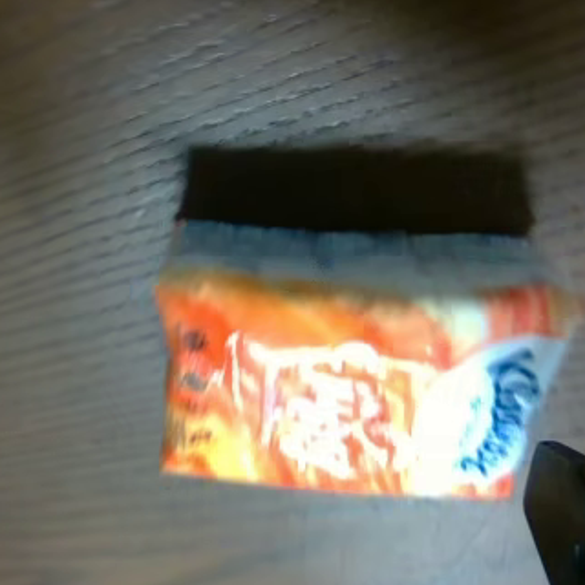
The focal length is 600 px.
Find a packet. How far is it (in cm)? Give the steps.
Location: (366, 346)
Edges: (169, 352), (555, 371)
Size in the image = sqrt((555 - 169)**2 + (371 - 352)**2) = 386 px
Real size ~ 6.8 cm
Distance from the camera = focal length * real size / size in the image = 600 * 6.8 / 386 = 10.6 cm
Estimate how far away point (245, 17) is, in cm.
9.8
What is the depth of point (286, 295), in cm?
9.9
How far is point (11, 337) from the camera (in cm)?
14.3
